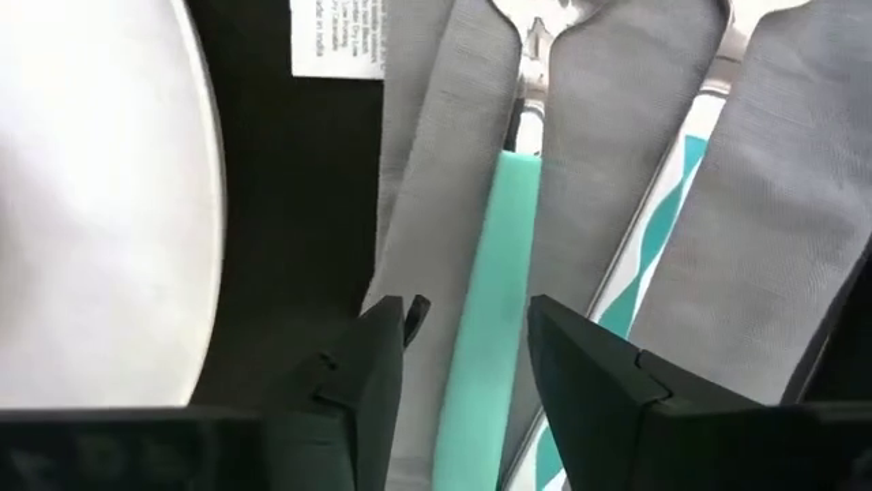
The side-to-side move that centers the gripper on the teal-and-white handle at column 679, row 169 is 5.0 centimetres to the right.
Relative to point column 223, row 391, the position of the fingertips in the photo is higher.
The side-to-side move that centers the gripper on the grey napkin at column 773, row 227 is 7.8 centimetres to the right.
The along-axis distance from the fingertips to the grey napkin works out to 1.5 centimetres.
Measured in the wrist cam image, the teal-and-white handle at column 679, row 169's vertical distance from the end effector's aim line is 3.5 centimetres up.
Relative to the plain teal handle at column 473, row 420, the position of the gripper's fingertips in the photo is higher.
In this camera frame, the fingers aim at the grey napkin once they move up.
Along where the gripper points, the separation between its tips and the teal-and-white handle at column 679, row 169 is 1.4 centimetres.
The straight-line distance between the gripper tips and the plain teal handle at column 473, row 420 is 3.5 centimetres.
